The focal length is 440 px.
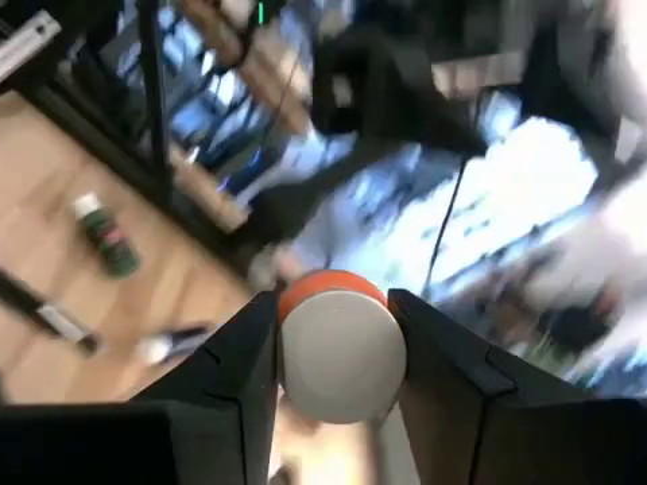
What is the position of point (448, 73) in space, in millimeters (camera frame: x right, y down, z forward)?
(72, -98, 259)

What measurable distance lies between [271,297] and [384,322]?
0.089 ft

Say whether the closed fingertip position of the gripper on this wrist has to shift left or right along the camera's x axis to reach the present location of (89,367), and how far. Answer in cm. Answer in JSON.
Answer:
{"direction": "left", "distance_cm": 22.3}

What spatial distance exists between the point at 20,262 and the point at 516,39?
44.2 cm

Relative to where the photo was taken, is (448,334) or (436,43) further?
(436,43)

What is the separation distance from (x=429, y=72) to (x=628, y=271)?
362.6cm

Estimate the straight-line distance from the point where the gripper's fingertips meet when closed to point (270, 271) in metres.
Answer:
0.625

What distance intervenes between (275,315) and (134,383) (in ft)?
1.319

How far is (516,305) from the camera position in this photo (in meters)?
3.426

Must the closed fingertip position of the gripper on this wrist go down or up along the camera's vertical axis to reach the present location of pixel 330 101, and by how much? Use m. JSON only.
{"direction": "up", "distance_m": 0.097}

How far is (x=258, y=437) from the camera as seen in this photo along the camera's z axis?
7.4 centimetres

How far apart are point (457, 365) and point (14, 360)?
0.397 metres

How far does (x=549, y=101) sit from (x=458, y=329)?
23.5cm

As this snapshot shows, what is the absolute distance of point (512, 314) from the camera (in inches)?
135.04

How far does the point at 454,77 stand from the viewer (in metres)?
0.260

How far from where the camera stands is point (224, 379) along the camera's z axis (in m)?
0.064

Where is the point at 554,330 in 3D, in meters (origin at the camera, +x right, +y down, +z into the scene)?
(1.699, 0.651, 3.315)

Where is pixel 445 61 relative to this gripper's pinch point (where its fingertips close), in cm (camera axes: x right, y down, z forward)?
(6.5, -12.3, 14.7)

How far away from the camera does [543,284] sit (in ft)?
11.099

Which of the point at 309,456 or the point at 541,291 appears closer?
the point at 309,456

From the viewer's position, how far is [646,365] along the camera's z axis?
306.2cm

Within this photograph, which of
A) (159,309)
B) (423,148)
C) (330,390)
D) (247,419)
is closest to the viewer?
(247,419)

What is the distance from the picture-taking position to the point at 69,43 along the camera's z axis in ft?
1.598

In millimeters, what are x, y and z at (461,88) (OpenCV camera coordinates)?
(81, -91, 264)

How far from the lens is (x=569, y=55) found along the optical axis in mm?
254

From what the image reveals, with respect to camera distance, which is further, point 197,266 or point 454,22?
point 197,266

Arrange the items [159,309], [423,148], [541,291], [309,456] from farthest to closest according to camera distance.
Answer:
[541,291] → [309,456] → [159,309] → [423,148]
